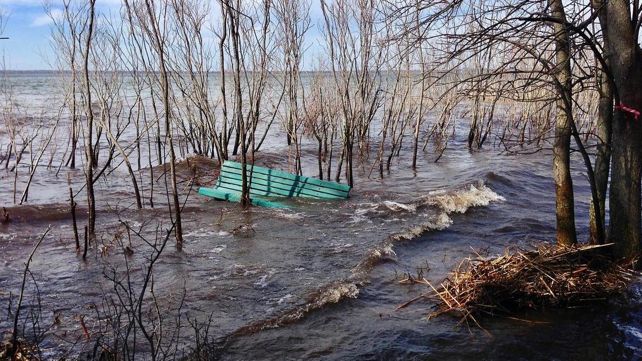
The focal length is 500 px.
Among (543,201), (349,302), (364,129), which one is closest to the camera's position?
(349,302)

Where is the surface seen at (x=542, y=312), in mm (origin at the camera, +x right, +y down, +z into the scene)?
(2151, 1277, 4812)

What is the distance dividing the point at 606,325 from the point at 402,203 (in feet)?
17.7

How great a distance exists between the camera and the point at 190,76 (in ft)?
38.4

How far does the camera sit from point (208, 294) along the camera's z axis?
5.61 meters

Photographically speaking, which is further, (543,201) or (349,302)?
(543,201)

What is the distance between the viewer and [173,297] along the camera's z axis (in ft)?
17.8

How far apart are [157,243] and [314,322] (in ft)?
11.6

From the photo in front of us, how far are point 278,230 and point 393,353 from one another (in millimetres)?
4168

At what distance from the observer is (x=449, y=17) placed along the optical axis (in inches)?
200

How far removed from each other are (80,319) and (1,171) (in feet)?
35.1

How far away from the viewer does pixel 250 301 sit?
5.44 m

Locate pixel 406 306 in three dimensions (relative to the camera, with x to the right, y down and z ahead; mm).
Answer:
(894, 1318, 5168)

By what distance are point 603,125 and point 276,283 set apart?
13.2 ft

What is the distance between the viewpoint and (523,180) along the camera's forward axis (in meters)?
12.2

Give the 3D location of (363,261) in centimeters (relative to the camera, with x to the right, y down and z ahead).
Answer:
(57, 107, 659)

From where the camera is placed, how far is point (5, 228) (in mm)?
8102

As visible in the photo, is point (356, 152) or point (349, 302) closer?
point (349, 302)

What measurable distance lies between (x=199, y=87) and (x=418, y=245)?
6706mm

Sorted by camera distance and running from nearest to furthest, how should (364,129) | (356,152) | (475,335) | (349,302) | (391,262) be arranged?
1. (475,335)
2. (349,302)
3. (391,262)
4. (364,129)
5. (356,152)

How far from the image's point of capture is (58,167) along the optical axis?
1373 centimetres

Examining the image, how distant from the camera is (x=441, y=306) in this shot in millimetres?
5016

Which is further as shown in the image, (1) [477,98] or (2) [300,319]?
(1) [477,98]
